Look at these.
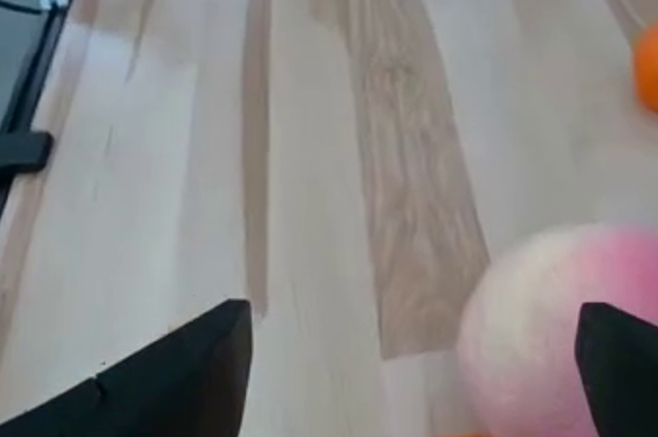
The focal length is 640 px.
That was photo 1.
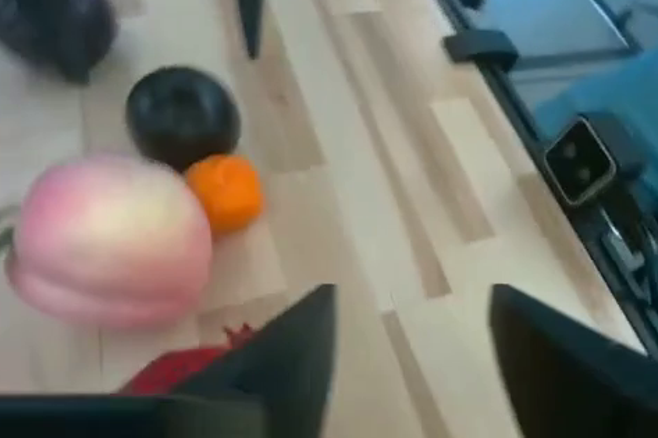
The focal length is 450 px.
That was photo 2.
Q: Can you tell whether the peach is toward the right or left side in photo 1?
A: right
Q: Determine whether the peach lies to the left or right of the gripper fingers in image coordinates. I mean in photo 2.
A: left
